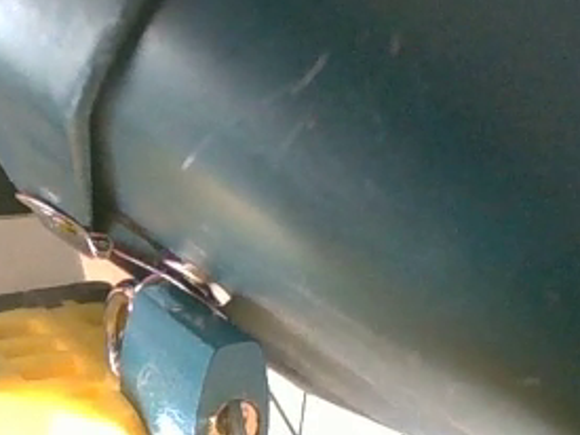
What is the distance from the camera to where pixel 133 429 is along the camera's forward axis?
0.12 metres

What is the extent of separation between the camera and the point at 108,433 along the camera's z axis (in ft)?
0.40

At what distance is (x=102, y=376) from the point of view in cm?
13.5

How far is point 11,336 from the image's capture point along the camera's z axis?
15.3 centimetres

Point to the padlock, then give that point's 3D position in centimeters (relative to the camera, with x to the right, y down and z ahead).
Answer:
(188, 385), at (-1.4, 2.3, 11.5)

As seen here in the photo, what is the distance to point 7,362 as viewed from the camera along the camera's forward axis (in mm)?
139

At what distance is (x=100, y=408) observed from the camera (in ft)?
0.41

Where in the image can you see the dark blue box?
(526, 55)
